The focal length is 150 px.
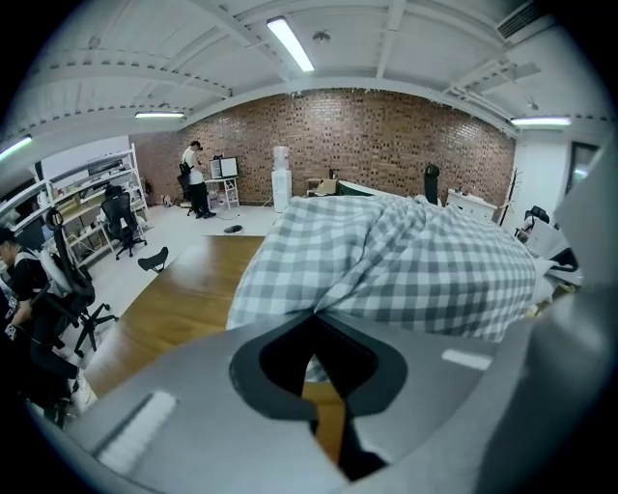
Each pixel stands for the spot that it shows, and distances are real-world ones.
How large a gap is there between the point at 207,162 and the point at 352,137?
12.362 feet

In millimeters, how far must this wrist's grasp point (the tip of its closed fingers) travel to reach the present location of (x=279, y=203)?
2980

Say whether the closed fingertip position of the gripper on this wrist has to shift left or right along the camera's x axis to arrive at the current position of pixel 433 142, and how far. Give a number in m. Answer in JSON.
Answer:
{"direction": "right", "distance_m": 2.395}

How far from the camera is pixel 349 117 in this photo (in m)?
2.265

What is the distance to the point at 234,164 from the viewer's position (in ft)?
9.570

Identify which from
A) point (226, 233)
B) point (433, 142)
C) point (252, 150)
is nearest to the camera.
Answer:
point (226, 233)

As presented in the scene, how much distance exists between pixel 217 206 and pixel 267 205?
1357mm

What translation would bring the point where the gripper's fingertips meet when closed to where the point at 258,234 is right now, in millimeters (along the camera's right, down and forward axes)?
(-845, -136, 2035)

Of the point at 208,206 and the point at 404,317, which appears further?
the point at 208,206

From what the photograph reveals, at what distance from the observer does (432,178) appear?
1.586 m

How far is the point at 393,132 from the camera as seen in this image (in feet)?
7.289

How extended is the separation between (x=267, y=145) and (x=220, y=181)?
4.831 feet

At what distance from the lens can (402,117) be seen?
2.039m

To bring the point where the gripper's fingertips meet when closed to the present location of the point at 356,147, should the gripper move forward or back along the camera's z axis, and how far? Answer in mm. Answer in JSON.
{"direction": "forward", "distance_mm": 2394}

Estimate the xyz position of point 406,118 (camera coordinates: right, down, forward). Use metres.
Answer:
(1.797, -2.372, 2.027)

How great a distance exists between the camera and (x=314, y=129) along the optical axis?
2497mm

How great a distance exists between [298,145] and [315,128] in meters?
0.470

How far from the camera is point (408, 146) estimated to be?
2.262 metres

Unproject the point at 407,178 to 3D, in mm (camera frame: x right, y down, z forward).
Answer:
(1935, -1276, 2541)

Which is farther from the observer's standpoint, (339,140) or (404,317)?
(339,140)

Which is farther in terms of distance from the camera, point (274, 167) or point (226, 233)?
point (274, 167)

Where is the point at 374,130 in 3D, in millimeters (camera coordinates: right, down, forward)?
(1171, -2111, 2290)

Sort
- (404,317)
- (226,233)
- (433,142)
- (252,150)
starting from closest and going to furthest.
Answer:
(404,317), (226,233), (433,142), (252,150)

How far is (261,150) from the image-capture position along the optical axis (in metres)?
2.859

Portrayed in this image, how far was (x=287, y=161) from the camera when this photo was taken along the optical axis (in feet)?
8.718

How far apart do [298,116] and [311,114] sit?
0.260 metres

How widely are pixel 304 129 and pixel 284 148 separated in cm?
59.9
